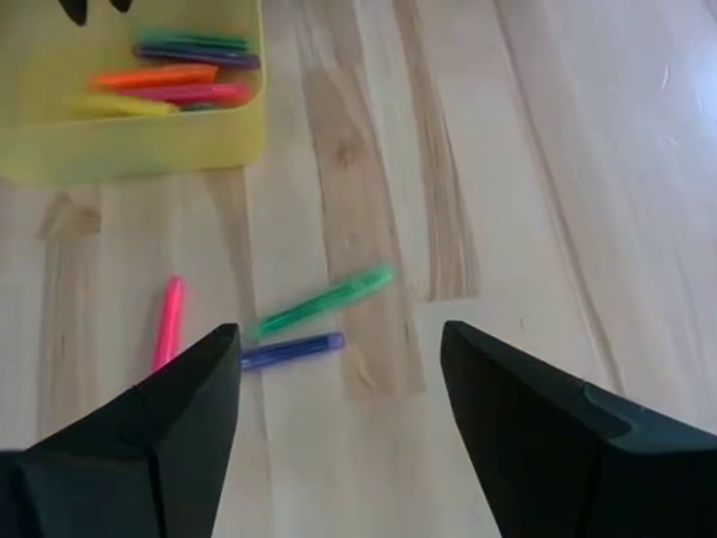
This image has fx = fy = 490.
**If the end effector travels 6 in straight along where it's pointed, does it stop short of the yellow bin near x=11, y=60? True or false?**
true

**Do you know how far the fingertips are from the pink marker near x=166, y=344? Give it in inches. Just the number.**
7.2

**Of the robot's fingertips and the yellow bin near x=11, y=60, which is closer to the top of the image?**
the yellow bin near x=11, y=60

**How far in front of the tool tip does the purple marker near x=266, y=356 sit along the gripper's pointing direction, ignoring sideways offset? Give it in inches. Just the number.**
5.4

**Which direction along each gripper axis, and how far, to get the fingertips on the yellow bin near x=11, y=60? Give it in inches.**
8.1 to the left, 2.8 up, 10.0 forward

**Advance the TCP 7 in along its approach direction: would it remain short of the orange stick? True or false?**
true

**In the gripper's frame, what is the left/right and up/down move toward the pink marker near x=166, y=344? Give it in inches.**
3.4 to the left, 3.1 down

